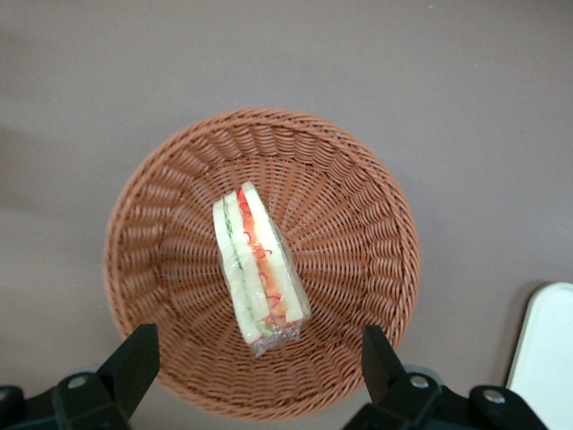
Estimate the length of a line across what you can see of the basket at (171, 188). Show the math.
Actual size ≈ 29.0 cm
Edge pixels: (159, 381), (363, 146)
Size in the image = √((363 - 159)² + (381 - 146)²) = 311 px
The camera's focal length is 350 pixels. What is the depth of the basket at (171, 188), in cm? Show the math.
Distance = focal length · actual size / size in the image = 350 · 29.0 / 311 = 32.6 cm
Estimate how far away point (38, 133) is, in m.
0.364
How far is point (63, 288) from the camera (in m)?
0.372
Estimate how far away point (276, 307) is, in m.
0.254
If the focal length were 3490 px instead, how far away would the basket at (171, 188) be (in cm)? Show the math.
Distance = focal length · actual size / size in the image = 3490 · 29.0 / 311 = 325.4 cm
